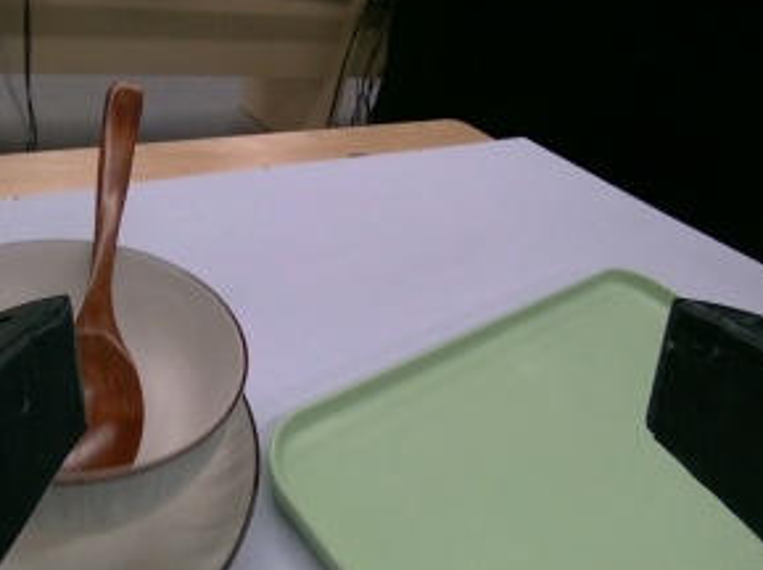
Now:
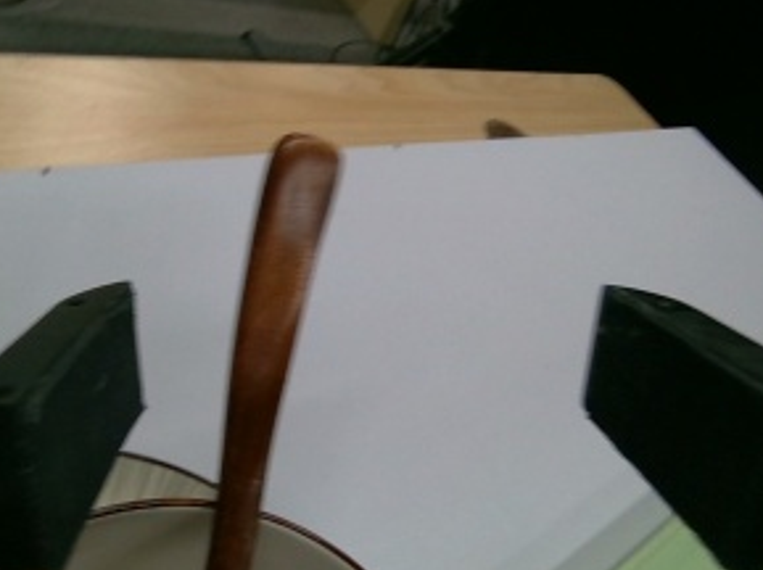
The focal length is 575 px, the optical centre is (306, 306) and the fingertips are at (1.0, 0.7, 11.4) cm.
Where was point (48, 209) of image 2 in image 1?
[18, 215]
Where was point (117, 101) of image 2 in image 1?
[64, 171]
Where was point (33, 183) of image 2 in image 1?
[8, 204]
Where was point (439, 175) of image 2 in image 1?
[302, 179]
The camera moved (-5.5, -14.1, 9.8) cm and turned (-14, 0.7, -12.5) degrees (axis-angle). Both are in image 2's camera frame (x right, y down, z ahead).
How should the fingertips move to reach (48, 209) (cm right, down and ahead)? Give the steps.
In image 1: (18, 215)
Lens distortion: small
Without the rotation = (18, 215) rotated by (14, -0.7, 12.5) degrees = (29, -7)
Parallax in y = -7 − 209 = -216 px
Pixels from centre = -7 − 306 = -313 px
Depth = (focal length × move down − pixels from centre × move ahead) / parallax = (575 × (-14.1) − (-313) × 9.8) / (-216) = (-8107.5 − (-3067.4)) / (-216) = -5040.1 / (-216) = 23.3 cm
Right of the camera = (x − centre x) × depth / focal length = (48 − 306) × 23.3 / 575 = -10.5 cm
Down from the camera = (y − centre y) × depth / focal length = (209 − 306) × 23.3 / 575 = -3.9 cm
Offset = (right, down, depth) − fingertips = (-10.5, -3.9, 23.3) − (1.0, 0.7, 11.4) = (-11.5, -4.6, 11.9) cm
Between the fingers? no
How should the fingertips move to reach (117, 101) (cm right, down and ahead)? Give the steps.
In image 1: (64, 171)
Lens distortion: small
Without the rotation = (64, 171) rotated by (14, -0.7, 12.5) degrees = (85, -48)
Parallax in y = -48 − 101 = -149 px
Pixels from centre = -48 − 306 = -354 px
Depth = (focal length × move down − pixels from centre × move ahead) / parallax = (575 × (-14.1) − (-354) × 9.8) / (-149) = (-8107.5 − (-3469.2)) / (-149) = -4638.3 / (-149) = 31.1 cm
Right of the camera = (x − centre x) × depth / focal length = (117 − 306) × 31.1 / 575 = -10.2 cm
Down from the camera = (y − centre y) × depth / focal length = (101 − 306) × 31.1 / 575 = -11.1 cm
Offset = (right, down, depth) − fingertips = (-10.2, -11.1, 31.1) − (1.0, 0.7, 11.4) = (-11.2, -11.8, 19.7) cm
Between the fingers? no
